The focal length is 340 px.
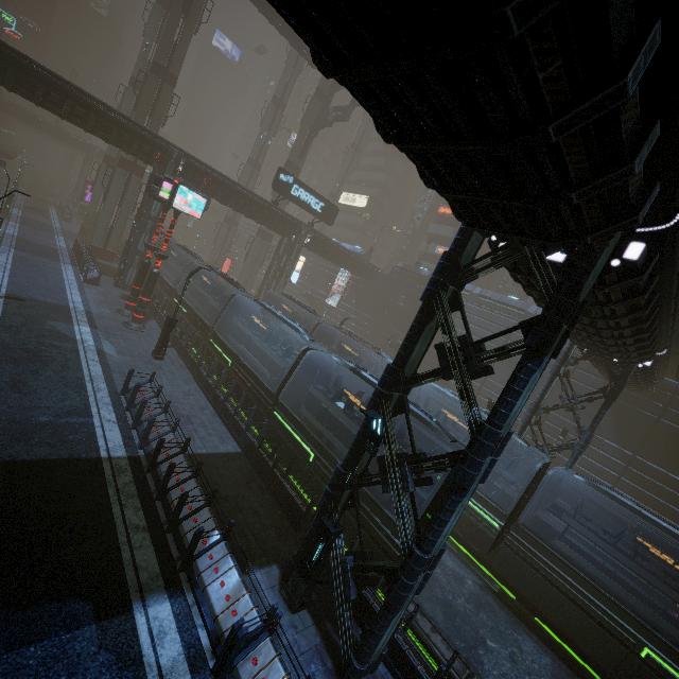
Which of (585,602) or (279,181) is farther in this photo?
(279,181)

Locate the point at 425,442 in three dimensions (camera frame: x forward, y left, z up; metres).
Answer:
(17.69, -4.50, -5.39)

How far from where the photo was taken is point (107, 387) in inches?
559

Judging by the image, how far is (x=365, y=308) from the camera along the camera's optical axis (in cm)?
4575

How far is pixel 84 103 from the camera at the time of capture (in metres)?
22.0

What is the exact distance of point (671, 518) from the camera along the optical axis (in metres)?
23.1

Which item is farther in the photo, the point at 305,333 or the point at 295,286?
the point at 295,286

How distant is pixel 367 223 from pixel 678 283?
60619 millimetres

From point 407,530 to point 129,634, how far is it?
5.88 m

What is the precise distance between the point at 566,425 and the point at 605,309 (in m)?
23.9

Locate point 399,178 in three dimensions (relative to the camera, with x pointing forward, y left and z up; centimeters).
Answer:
(6725, -1187, 3184)

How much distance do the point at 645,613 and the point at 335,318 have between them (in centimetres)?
4090

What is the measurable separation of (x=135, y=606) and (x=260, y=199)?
32.3 meters

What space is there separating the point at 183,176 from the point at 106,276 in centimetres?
1117

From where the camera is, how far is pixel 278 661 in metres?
6.73

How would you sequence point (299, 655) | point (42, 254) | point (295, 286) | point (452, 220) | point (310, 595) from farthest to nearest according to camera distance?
point (295, 286) → point (452, 220) → point (42, 254) → point (310, 595) → point (299, 655)

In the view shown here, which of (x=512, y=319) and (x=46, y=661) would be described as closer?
(x=46, y=661)

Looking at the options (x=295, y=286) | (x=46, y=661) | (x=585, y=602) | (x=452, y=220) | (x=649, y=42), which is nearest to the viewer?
(x=649, y=42)

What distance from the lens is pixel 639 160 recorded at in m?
4.04

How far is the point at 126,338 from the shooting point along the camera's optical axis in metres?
19.5

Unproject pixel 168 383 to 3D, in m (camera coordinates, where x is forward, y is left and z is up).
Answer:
(16.78, 8.47, -2.18)

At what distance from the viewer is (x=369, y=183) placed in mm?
68750

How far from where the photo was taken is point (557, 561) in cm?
1298
